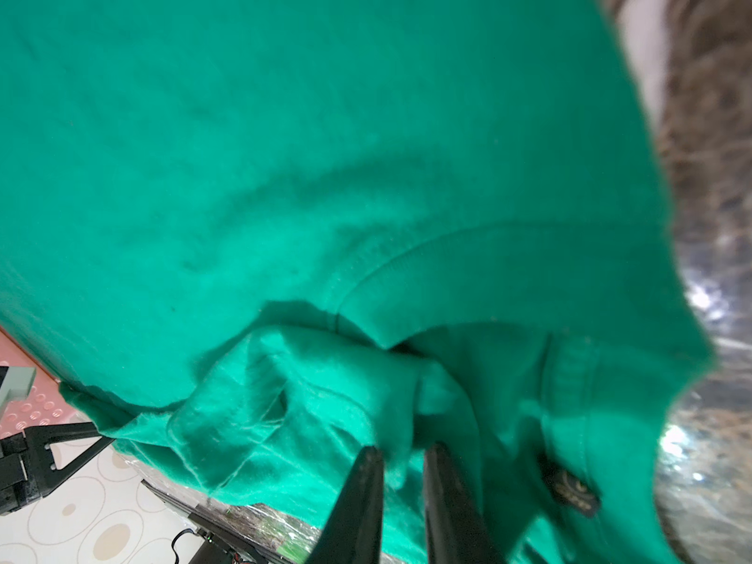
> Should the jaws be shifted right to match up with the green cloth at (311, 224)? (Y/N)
N.
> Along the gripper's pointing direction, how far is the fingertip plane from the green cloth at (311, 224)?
That'd be 0.011 m.
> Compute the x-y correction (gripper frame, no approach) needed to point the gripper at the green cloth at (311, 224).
Shift 0.023 m left and 0.065 m up.
